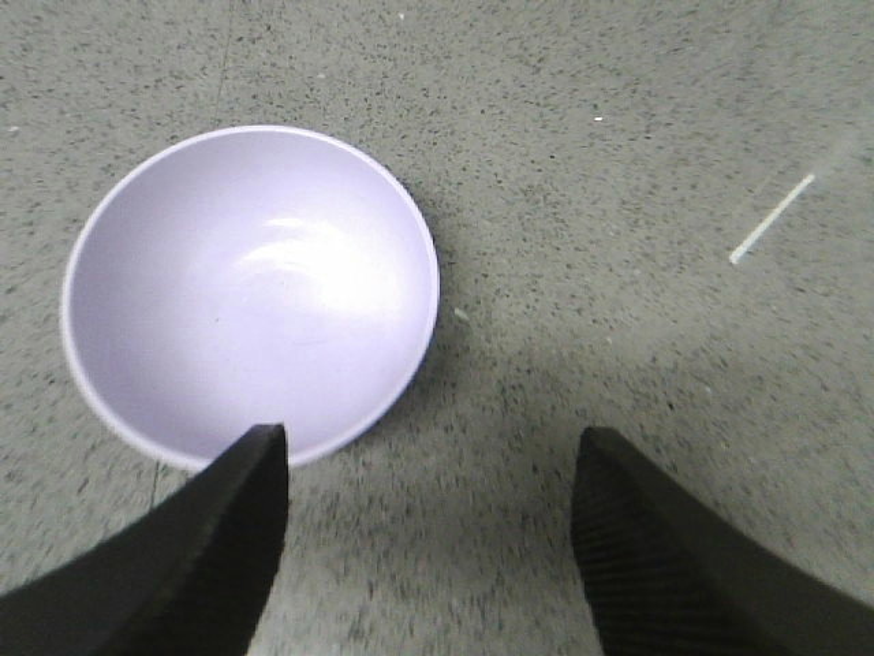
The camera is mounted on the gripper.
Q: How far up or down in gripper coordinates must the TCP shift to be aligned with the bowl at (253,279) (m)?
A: down by 0.025 meters
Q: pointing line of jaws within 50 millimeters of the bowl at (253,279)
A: no
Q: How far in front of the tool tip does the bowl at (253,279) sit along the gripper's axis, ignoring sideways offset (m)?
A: 0.182 meters
